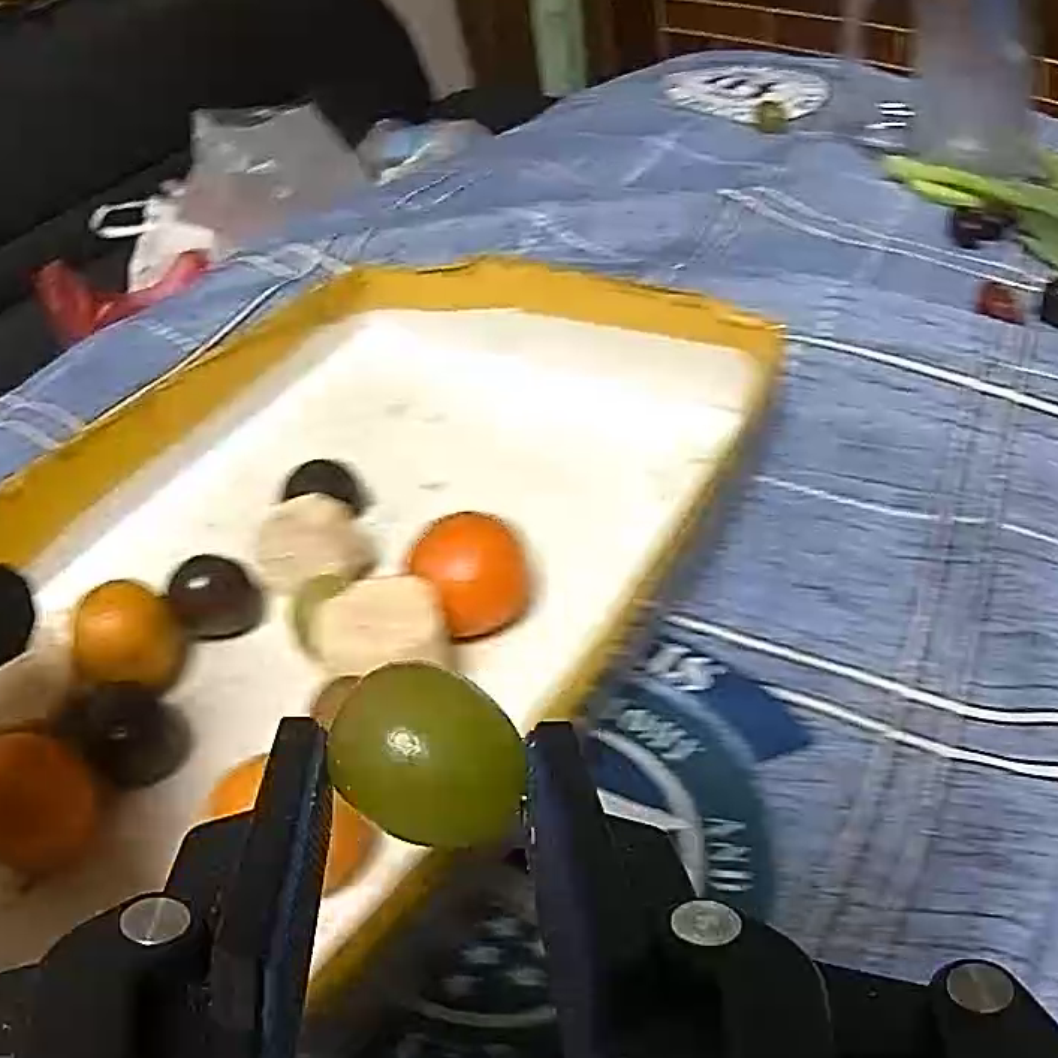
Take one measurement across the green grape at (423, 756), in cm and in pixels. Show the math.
Physical span ~ 2.4 cm
Opposite edges: (423, 663), (423, 846)
Span in pixels = 846 - 663 = 183 px
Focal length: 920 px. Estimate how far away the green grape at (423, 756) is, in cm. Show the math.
Distance = focal length * physical span / span in pixels = 920 * 2.4 / 183 = 12.1 cm
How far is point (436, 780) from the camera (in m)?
0.112
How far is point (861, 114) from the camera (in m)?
0.546
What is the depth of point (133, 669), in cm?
23.9
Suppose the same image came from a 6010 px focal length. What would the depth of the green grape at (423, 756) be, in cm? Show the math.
Distance = focal length * physical span / span in pixels = 6010 * 2.4 / 183 = 78.8 cm
